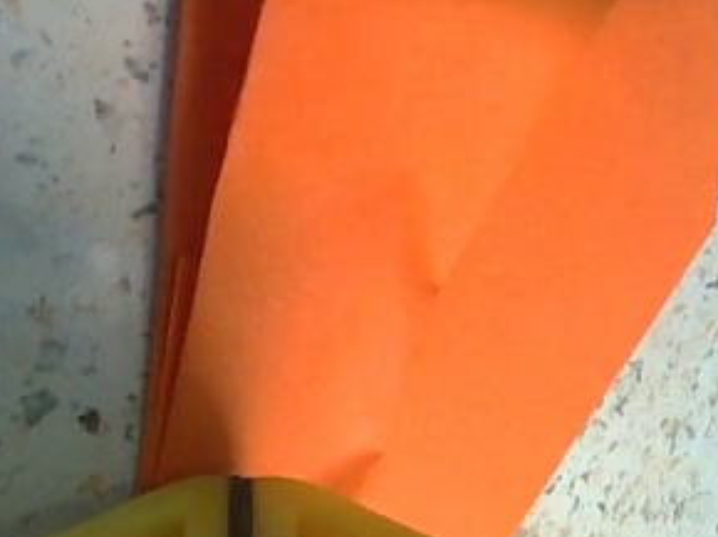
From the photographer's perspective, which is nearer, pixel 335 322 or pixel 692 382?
pixel 335 322

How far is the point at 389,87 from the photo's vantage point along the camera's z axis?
8.9cm

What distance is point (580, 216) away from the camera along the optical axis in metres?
0.128

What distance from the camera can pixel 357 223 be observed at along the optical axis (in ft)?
0.305

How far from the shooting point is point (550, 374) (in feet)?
0.432

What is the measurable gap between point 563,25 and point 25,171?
59mm

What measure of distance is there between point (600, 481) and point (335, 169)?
0.269 ft

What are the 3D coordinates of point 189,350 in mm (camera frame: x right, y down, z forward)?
(-15, 7, 86)

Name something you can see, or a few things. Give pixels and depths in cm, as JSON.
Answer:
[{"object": "paper", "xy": [476, 80], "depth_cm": 9.7}]

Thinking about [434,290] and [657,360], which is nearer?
[434,290]

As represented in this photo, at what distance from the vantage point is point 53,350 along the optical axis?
0.080 meters

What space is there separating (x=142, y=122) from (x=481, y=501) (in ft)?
0.232

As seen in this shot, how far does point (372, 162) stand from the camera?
91 mm

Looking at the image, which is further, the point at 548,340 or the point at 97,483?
the point at 548,340

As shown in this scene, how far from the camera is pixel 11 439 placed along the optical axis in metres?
0.079

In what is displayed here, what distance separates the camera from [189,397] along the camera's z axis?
0.088m

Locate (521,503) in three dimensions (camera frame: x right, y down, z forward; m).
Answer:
(0.021, 0.030, 0.134)

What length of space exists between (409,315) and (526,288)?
2.4 centimetres
